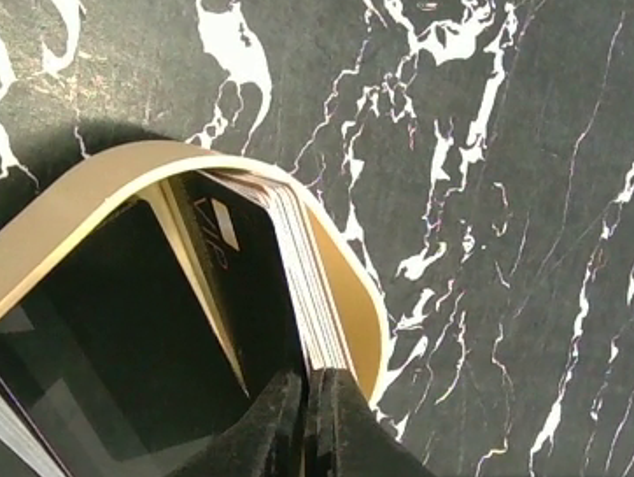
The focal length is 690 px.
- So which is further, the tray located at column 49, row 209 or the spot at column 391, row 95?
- The spot at column 391, row 95.
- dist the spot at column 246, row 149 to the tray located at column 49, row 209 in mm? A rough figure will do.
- 66 millimetres.
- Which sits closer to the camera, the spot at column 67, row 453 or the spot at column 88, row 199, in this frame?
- The spot at column 88, row 199.
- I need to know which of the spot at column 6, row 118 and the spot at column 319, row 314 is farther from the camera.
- The spot at column 6, row 118.
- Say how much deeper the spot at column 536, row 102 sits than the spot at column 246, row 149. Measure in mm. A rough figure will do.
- 62 millimetres.
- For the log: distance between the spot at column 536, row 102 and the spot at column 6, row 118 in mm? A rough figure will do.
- 187 millimetres.
